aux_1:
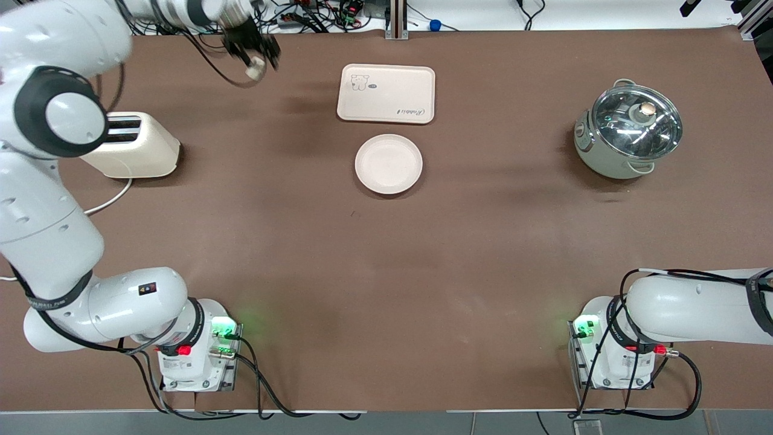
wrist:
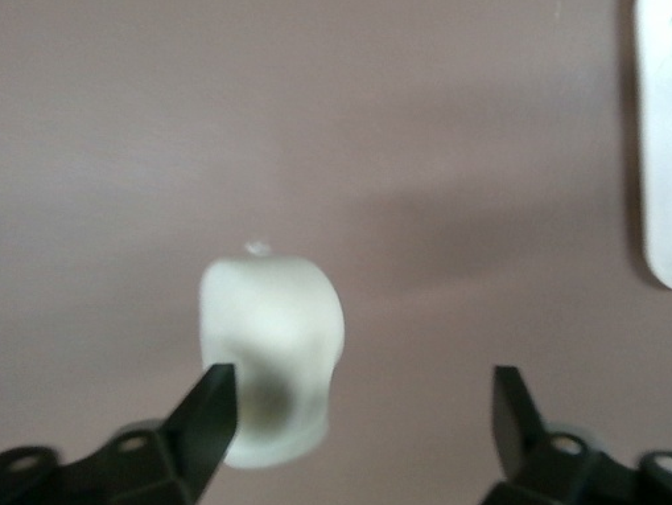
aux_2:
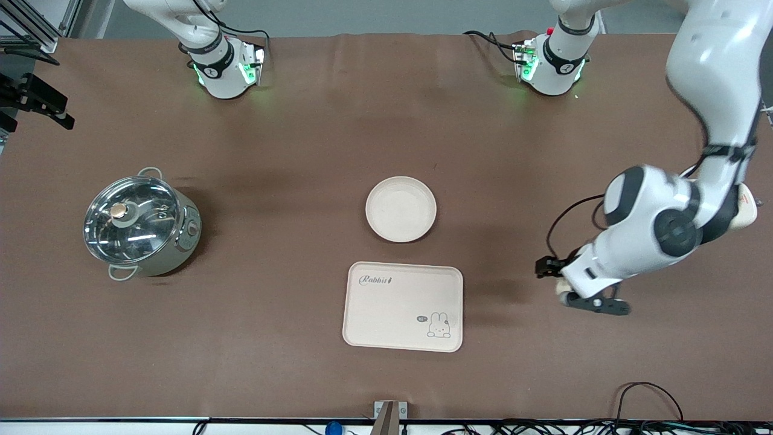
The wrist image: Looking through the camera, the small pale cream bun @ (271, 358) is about 178 millimetres away.
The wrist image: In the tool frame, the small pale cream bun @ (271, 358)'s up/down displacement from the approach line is 9 millimetres up.
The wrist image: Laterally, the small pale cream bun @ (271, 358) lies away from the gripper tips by 33 millimetres to the left.
